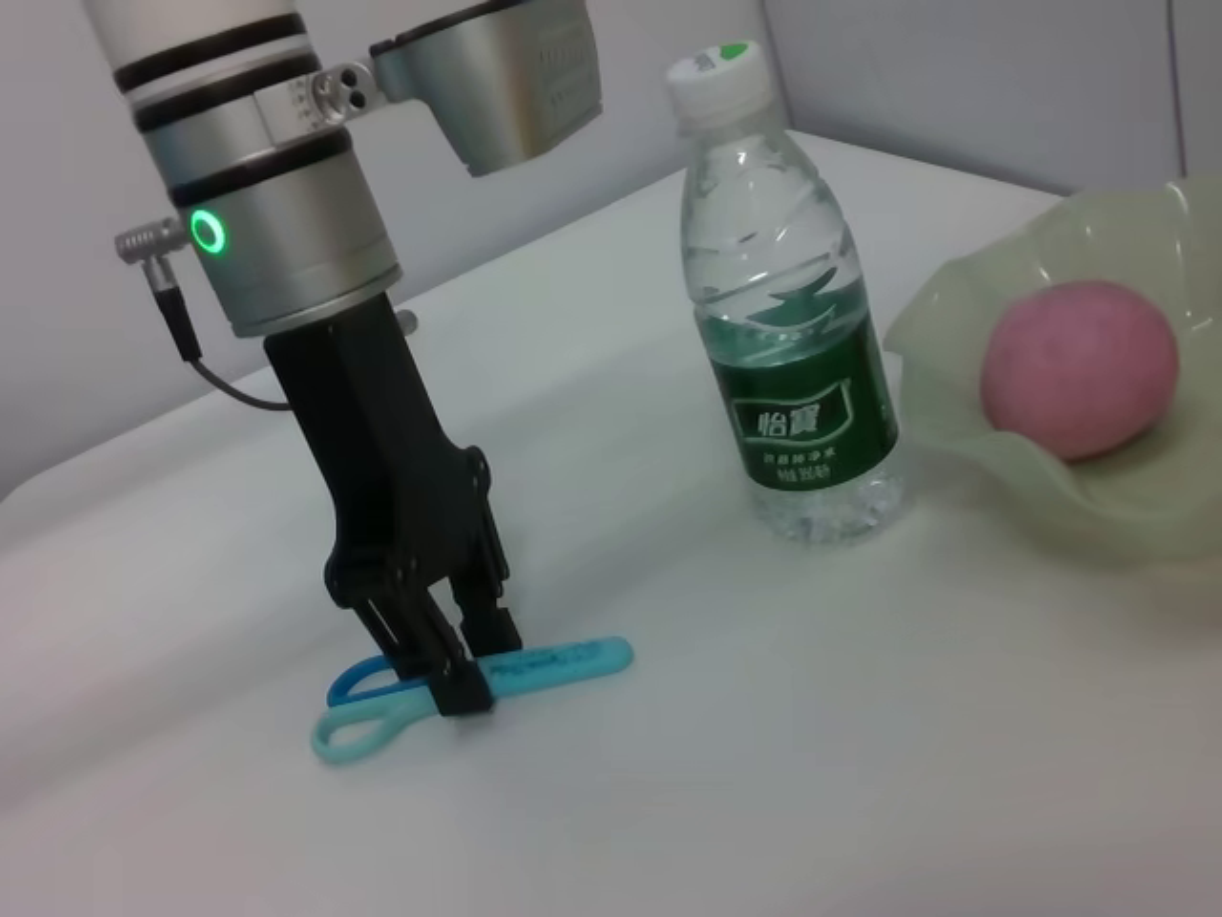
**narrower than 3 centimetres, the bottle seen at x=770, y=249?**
Nope.

